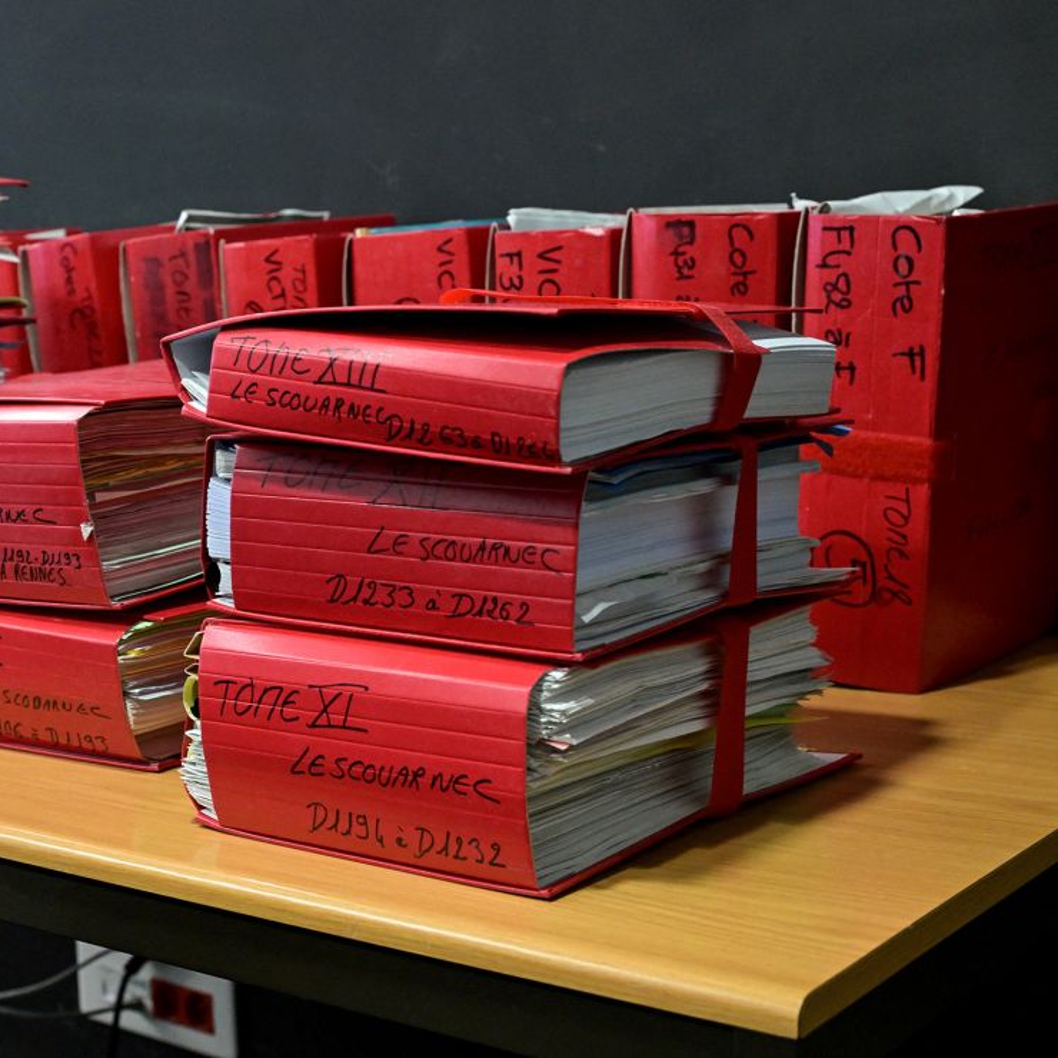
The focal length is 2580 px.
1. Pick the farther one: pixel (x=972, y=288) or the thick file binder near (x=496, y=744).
pixel (x=972, y=288)
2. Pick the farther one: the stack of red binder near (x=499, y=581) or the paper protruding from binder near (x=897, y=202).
paper protruding from binder
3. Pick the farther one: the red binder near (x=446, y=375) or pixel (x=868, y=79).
pixel (x=868, y=79)
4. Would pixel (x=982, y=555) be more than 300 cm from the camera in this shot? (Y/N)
N.
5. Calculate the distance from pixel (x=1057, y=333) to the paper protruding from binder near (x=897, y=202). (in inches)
5.4
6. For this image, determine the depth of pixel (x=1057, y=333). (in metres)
1.716
